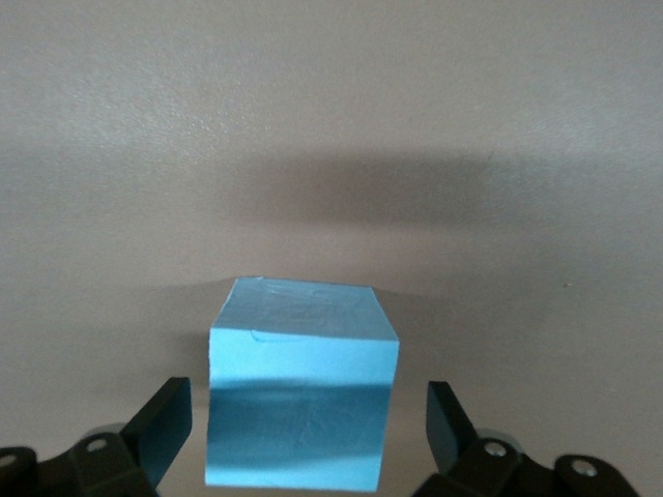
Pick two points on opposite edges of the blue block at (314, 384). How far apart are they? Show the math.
Physical span ≈ 5.6 cm
Edge pixels: (210, 380), (391, 387)
Span in the image = √((391 - 210)² + (387 - 380)²) = 181 px
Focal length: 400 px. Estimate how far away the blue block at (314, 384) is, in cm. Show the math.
Distance from the camera = focal length × physical span / span in the image = 400 × 5.6 / 181 = 12.4 cm
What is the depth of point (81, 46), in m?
0.157
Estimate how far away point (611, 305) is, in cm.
19.9
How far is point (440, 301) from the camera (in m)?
0.191
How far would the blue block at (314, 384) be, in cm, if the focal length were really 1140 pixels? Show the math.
Distance from the camera = focal length × physical span / span in the image = 1140 × 5.6 / 181 = 35.3 cm
